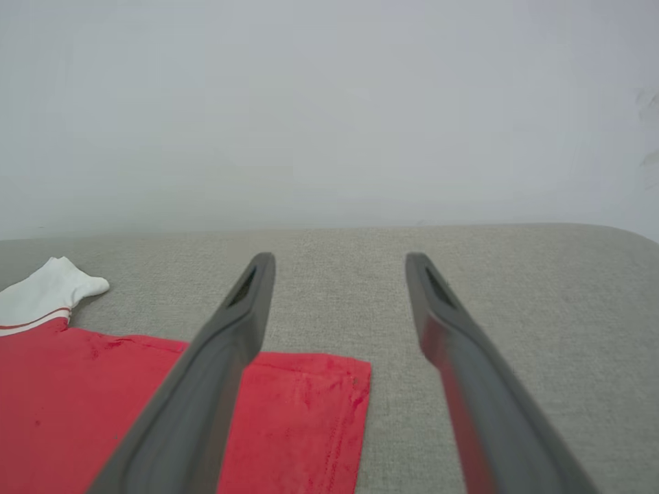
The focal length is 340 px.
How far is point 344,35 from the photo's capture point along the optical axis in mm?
444

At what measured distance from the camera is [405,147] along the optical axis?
51.8cm

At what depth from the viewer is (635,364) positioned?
231 millimetres

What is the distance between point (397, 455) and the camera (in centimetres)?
19.7

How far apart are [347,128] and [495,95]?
0.216 meters

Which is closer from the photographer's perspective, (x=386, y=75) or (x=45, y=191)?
(x=386, y=75)

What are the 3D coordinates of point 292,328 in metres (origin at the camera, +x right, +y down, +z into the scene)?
(-0.031, 0.068, 0.284)

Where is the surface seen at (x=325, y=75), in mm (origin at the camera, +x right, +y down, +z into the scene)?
(-5, -243, 474)

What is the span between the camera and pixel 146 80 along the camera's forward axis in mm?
506

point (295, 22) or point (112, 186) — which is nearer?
point (295, 22)

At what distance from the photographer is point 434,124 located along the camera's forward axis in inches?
19.47

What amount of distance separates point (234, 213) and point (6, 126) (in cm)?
43.0

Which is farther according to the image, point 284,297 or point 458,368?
point 284,297

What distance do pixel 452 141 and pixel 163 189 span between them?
0.500 metres

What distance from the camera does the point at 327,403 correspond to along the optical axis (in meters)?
0.223

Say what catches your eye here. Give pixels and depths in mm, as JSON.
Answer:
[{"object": "pale wall", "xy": [337, 103], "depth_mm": 494}]

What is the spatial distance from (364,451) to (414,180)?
434 millimetres

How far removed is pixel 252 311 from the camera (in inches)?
3.34
